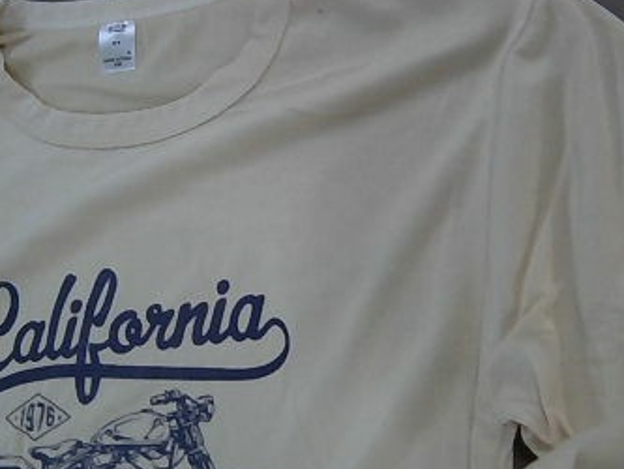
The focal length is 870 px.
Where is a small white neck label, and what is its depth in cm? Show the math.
Location: (117, 38)
Edges: (115, 23), (118, 72)
Apparent size = √((118 − 115)² + (72 − 23)²) = 49 px
Real size ≈ 2.5 cm
Distance = focal length × real size ÷ apparent size = 870 × 2.5 ÷ 49 = 44.4 cm
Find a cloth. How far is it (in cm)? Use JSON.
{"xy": [162, 308], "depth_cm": 40.7}
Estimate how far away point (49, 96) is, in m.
0.454
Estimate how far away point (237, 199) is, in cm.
40.0
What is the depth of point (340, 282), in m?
0.373
